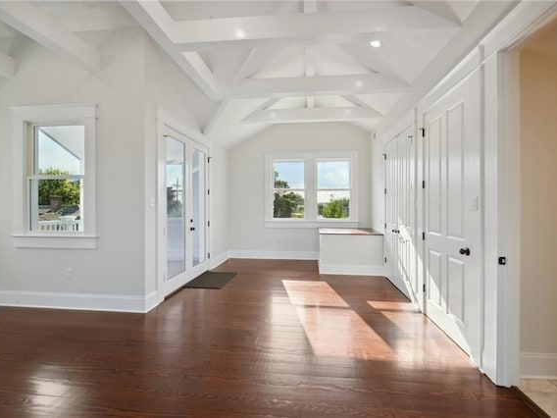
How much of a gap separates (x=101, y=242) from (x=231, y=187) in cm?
377

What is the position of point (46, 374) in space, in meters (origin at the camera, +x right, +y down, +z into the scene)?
(-1.68, 1.20, 2.24)

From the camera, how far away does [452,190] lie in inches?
101

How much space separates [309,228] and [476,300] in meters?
4.68

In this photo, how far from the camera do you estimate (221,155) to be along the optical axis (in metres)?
6.47

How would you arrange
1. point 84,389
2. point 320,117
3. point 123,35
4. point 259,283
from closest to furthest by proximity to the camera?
point 84,389 < point 123,35 < point 259,283 < point 320,117

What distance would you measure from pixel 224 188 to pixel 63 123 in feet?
11.1

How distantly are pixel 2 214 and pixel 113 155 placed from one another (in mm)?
1630

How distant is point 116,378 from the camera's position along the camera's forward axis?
7.10 ft

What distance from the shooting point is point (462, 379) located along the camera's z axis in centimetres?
207

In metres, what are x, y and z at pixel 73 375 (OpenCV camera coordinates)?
(-1.47, 1.20, 2.22)

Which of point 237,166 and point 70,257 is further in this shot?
point 237,166

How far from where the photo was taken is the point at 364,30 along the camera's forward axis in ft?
8.82

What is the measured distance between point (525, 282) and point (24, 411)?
3.35m

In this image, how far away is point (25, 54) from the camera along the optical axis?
12.1 ft

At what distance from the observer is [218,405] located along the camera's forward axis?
1.84 metres

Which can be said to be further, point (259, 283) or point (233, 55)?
point (259, 283)

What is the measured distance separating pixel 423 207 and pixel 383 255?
2057 mm

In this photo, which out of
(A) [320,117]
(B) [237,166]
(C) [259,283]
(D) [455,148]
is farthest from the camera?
(B) [237,166]

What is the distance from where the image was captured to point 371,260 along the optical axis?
17.0 feet

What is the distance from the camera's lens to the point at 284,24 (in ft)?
9.14

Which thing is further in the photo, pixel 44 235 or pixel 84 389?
pixel 44 235

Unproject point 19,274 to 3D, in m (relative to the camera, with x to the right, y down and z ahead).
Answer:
(-3.13, 0.79, 3.75)
